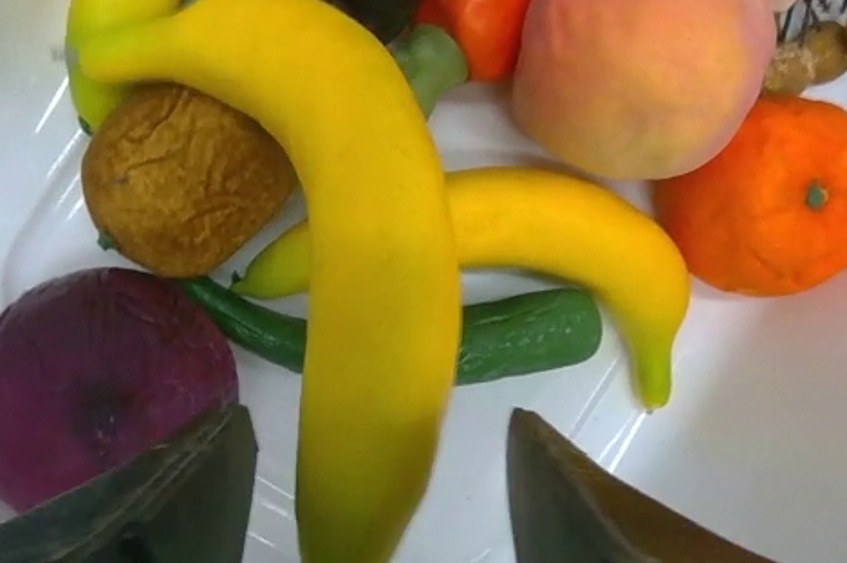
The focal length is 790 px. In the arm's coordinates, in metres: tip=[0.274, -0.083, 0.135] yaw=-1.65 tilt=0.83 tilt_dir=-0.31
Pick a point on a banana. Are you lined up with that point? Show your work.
Banana: pixel (365, 253)
Spot straight below the gripper: (376, 420)
Error right in the image ≈ -0.001 m
Error up in the image ≈ 0.032 m
Image right, in the arm's axes = (cos(yaw), sin(yaw)) = (cos(-1.65), sin(-1.65)) = (-0.079, -0.997)
Image up, in the arm's axes = (-sin(yaw), cos(yaw)) = (0.997, -0.079)
Move = error right × image right + error up × image up = -0.001 × (-0.079, -0.997) + 0.032 × (0.997, -0.079) = (0.032, -0.002) m
Target = tip + move = (0.274, -0.083) + (0.032, -0.002) = (0.306, -0.085) m
Length of the move = √(0.032² + (-0.002)²) = 0.032 m
Lined up (within 0.02 m)? 0.032 ≥ 0.02, so no
